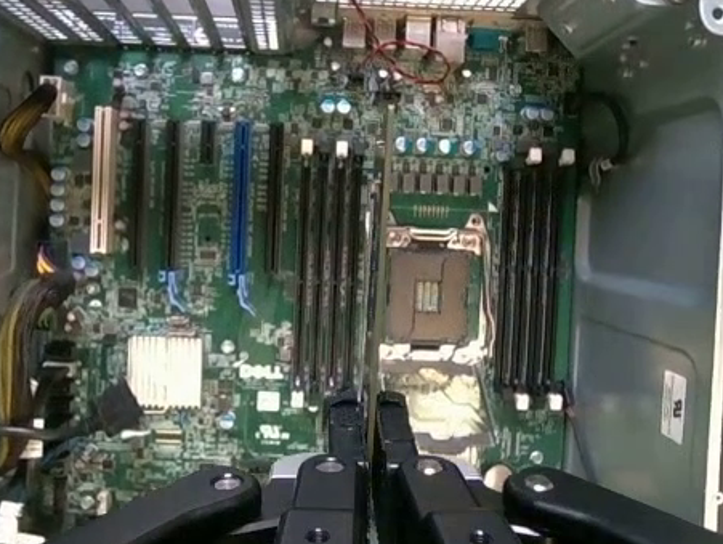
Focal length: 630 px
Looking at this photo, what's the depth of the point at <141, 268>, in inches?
14.5 inches.
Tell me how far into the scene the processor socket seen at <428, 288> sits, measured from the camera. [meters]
0.393 meters.
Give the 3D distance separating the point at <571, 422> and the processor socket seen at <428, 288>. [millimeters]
121 millimeters.
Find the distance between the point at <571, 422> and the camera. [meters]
0.402 meters.
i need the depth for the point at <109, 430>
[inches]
12.7 inches.
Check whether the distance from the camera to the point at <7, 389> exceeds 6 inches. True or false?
True.
